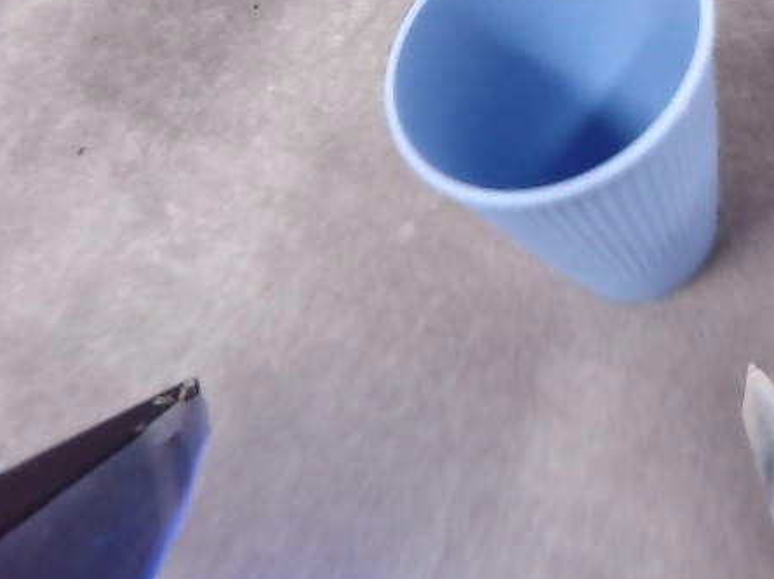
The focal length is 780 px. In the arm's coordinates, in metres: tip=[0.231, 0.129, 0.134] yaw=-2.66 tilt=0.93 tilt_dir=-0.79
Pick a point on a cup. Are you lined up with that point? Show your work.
Cup: pixel (552, 101)
Where the gripper would land, going straight down: (627, 525)
Gap right in the image ≈ -0.003 m
Gap up in the image ≈ 0.118 m
Image right, in the arm's axes = (cos(yaw), sin(yaw)) = (cos(-2.66), sin(-2.66)) = (-0.886, -0.463)
Image up, in the arm's axes = (-sin(yaw), cos(yaw)) = (0.463, -0.886)
Move = gap right × image right + gap up × image up = -0.003 × (-0.886, -0.463) + 0.118 × (0.463, -0.886) = (0.057, -0.103) m
New position = tip + move = (0.231, 0.129) + (0.057, -0.103) = (0.288, 0.026) m
Length of the move = √(0.057² + (-0.103)²) = 0.118 m
Lined up (within 0.02 m)? 0.118 ≥ 0.02, so no
